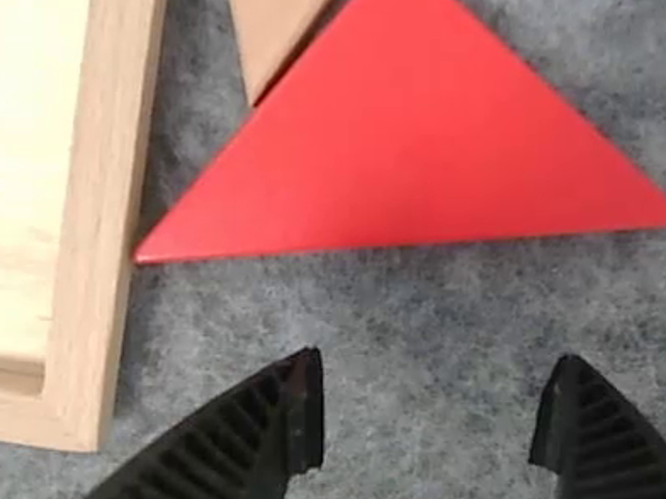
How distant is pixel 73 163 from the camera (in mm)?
134

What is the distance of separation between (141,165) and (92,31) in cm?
2.3

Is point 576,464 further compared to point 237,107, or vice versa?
point 237,107

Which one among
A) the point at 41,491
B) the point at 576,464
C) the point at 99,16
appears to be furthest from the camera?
the point at 41,491

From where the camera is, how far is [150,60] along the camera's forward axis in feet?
0.426

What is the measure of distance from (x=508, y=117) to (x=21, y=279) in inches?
3.52

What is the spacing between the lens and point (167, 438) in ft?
0.337

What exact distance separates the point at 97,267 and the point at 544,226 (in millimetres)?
78

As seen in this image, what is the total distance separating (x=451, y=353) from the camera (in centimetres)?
14.5

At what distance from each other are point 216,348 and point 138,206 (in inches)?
1.19

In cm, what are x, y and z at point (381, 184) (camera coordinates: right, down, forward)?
(0.8, -1.1, 13.1)

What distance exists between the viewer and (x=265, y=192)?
0.132 m

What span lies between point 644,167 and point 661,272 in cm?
2.0

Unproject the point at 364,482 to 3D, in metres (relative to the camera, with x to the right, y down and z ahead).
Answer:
(0.006, 0.046, 0.150)

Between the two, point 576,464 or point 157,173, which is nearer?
point 576,464

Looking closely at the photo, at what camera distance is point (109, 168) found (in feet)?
0.433

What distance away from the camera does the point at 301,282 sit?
5.65 inches

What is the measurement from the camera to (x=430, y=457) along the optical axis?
14.9 centimetres

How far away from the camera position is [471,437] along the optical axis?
148 millimetres

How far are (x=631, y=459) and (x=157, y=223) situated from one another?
89 millimetres

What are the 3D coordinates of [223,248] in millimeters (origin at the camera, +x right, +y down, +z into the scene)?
(-19, 0, 133)

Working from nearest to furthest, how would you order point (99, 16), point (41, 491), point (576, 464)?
point (576, 464) < point (99, 16) < point (41, 491)

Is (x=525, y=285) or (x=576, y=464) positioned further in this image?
(x=525, y=285)
